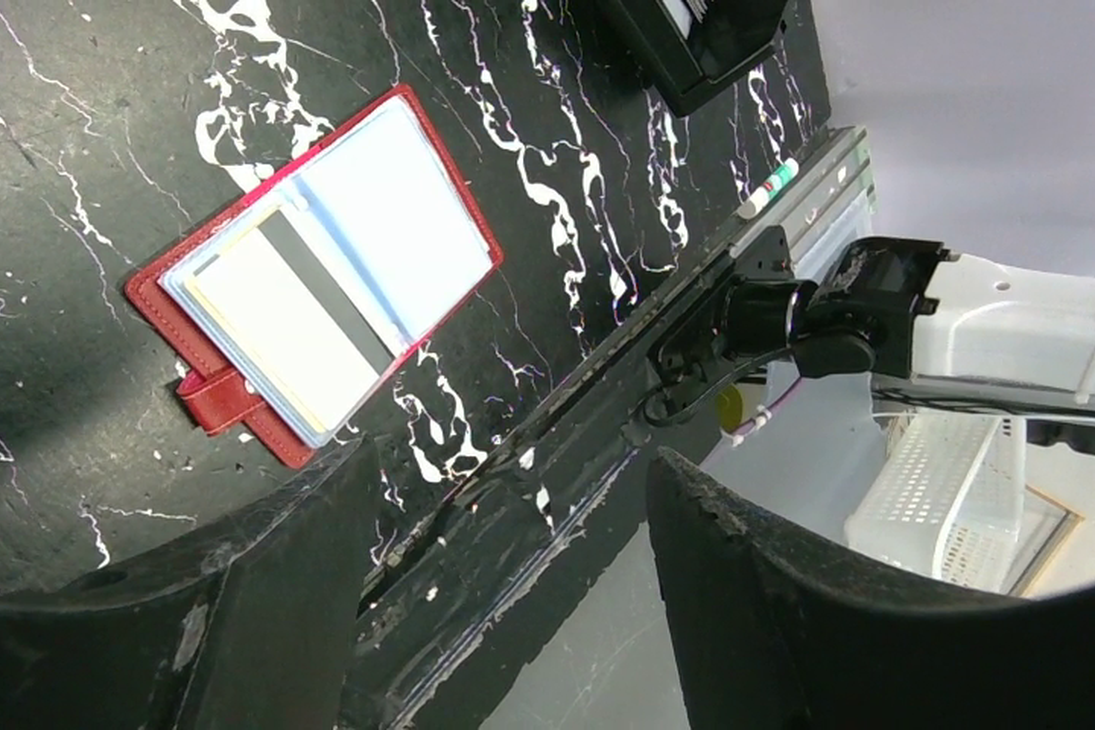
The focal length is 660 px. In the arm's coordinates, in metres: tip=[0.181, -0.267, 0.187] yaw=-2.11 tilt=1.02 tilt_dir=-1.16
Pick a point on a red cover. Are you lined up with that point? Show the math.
Red cover: at (222, 402)
Spot straight below the gripper: (240, 382)
Offset right in the picture ≈ -0.008 m
Offset up in the picture ≈ -0.007 m
Picture right, in the arm's axes = (cos(yaw), sin(yaw)) = (cos(-2.11), sin(-2.11)) = (-0.513, -0.858)
Picture up, in the arm's axes = (-sin(yaw), cos(yaw)) = (0.858, -0.513)
Move = offset right · picture right + offset up · picture up = -0.008 · (-0.513, -0.858) + (-0.007) · (0.858, -0.513) = (-0.002, 0.010) m
Target = tip + move = (0.181, -0.267) + (-0.002, 0.010) = (0.179, -0.257) m
Distance to move = √((-0.002)² + 0.010²) = 0.010 m
Lined up (within 0.02 m)? 0.010 < 0.02, so yes
